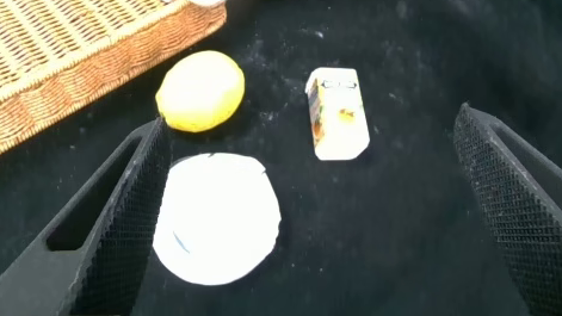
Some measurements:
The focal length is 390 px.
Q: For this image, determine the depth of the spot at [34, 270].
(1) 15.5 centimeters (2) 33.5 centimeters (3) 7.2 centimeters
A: 3
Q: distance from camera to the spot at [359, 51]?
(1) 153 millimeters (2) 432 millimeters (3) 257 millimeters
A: 2
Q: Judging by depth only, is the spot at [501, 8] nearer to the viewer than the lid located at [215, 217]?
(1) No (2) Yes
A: 1
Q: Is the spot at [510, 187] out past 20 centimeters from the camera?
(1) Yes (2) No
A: 2
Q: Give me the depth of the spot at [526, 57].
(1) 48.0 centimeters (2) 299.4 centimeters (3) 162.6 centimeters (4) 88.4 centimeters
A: 1
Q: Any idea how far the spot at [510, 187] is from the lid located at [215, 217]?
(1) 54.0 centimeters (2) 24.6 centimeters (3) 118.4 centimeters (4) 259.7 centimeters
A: 2
